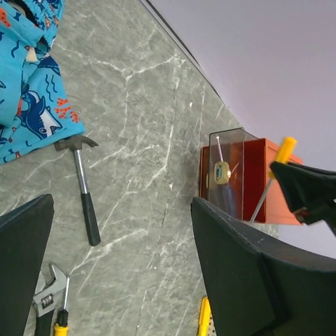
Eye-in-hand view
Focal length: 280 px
Lateral offset, tool tip to the wrench @ [47, 297]? (Unit: centimetres) No need to be exact.
left 10 centimetres
Along the gripper's axis, how far is the blue cloth @ [28, 105] ahead of the jaws? (Unit: centimetres) No need to be exact.
~20 centimetres
Operator check: the blue cloth @ [28, 105] left or right of TCP?
left
